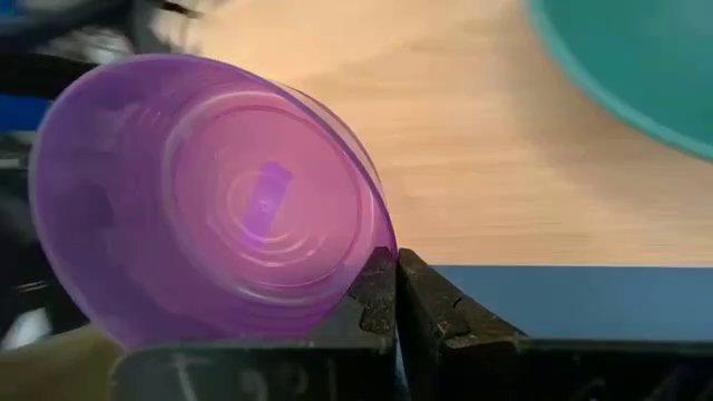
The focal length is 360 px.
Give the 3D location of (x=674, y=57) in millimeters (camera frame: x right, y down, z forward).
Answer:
(120, -55, 135)

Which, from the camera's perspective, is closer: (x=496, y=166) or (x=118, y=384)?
(x=118, y=384)

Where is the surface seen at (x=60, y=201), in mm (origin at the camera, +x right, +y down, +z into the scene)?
(-100, 0, 120)

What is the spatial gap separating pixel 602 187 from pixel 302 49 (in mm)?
186

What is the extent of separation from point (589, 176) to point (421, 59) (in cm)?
10.1

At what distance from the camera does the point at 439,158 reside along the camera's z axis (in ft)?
0.634

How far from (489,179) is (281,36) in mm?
165

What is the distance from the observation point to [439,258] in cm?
19.9

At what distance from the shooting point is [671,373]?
0.034m

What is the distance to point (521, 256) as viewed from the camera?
0.176 metres

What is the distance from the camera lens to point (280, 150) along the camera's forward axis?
12.8 cm

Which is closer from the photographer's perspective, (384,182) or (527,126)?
(527,126)

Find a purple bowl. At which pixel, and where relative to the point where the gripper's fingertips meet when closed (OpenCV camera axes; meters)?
[213, 251], offset (-0.066, 0.000, 0.027)

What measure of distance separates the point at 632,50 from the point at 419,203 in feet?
0.371

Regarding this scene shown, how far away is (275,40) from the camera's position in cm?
24.2

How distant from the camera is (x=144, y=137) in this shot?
126mm

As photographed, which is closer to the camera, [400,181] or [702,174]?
[702,174]

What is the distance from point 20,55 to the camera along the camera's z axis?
0.307m
